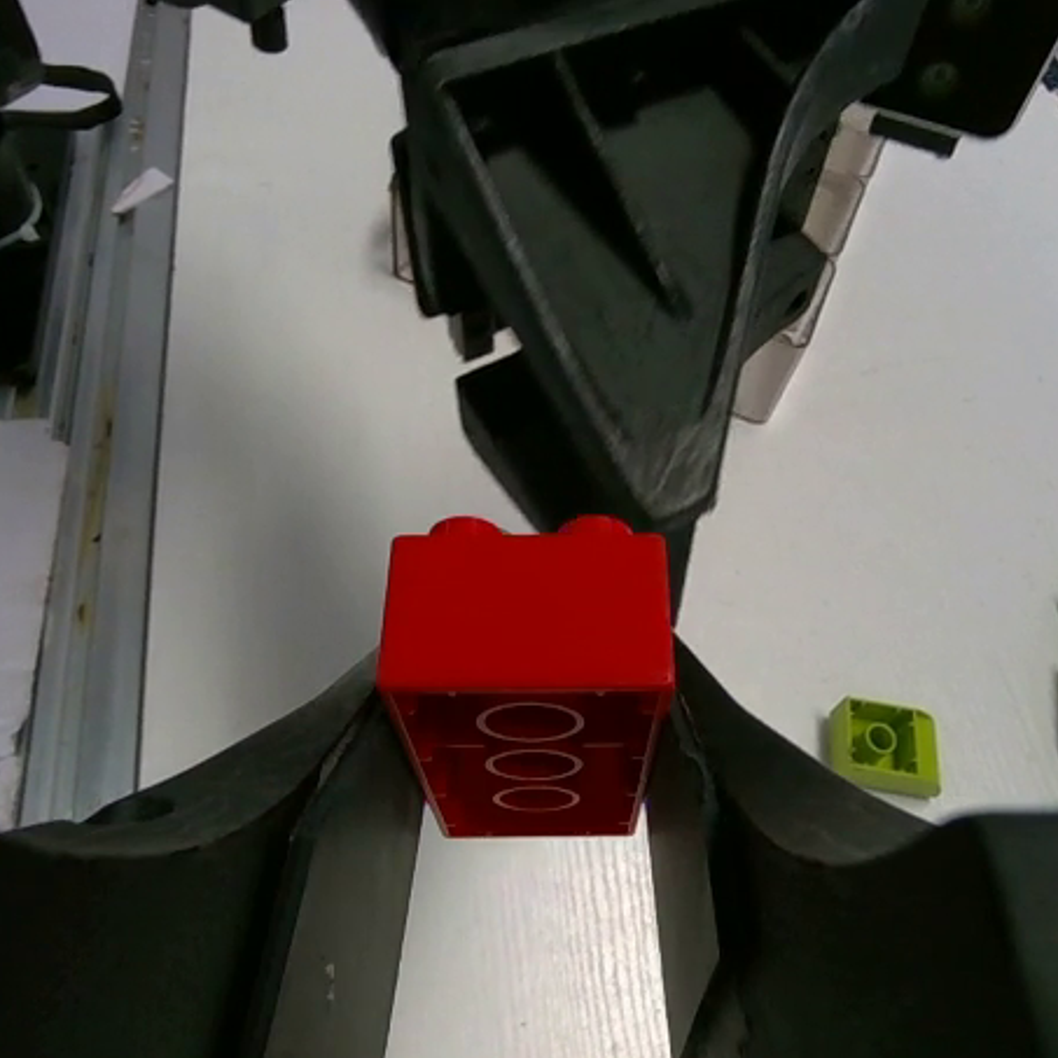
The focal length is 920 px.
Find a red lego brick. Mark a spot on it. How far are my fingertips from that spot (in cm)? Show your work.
Where the fingertips would meet: at (538, 648), depth: about 14.9 cm
Red lego brick: at (526, 650), depth: about 9.8 cm
Ahead = object depth - fingertip depth = 9.8 - 14.9 = -5.1 cm
Right of the fingertips: about 0.1 cm
Down from the fingertips: about -0.5 cm
Distance = sqrt(ahead^2 + right^2 + down^2) = sqrt((-5.1)^2 + 0.1^2 + (-0.5)^2) = 5.1 cm
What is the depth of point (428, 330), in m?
0.496
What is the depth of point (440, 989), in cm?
32.8
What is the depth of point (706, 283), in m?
0.147
